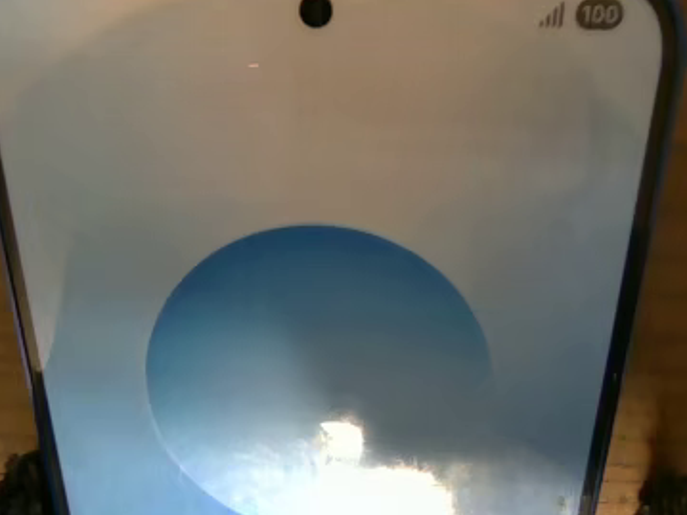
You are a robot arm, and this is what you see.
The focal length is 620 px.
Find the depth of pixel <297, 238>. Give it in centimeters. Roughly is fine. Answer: approximately 8 centimeters
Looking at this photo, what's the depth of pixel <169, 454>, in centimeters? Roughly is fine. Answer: approximately 8 centimeters
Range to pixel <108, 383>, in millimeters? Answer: approximately 82 millimeters
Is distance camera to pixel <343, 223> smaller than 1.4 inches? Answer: no
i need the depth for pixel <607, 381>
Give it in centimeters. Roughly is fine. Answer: approximately 8 centimeters
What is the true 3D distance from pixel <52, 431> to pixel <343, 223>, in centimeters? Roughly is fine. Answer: approximately 5 centimeters
